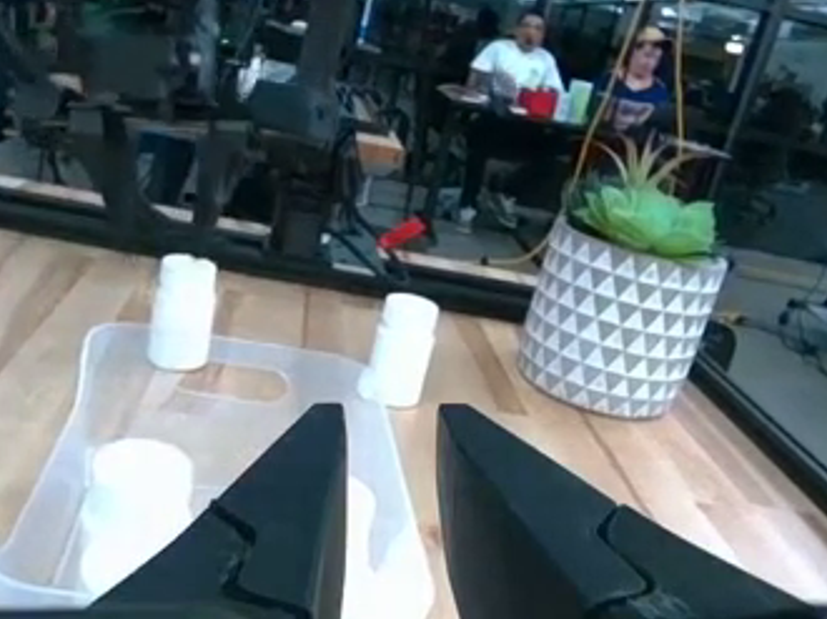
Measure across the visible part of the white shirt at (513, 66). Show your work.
Real size ~ 34.0 cm
Edges: (475, 72), (554, 60)
Size in pixels = sqrt((554 - 475)**2 + (72 - 60)**2) = 80 px
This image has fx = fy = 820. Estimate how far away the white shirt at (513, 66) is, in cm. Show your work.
Depth = focal length * real size / size in pixels = 820 * 34.0 / 80 = 348.5 cm
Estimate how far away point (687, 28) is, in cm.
378.3
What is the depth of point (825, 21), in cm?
382.3
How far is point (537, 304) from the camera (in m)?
0.64
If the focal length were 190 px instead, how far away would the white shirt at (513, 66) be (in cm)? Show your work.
Depth = focal length * real size / size in pixels = 190 * 34.0 / 80 = 80.8 cm
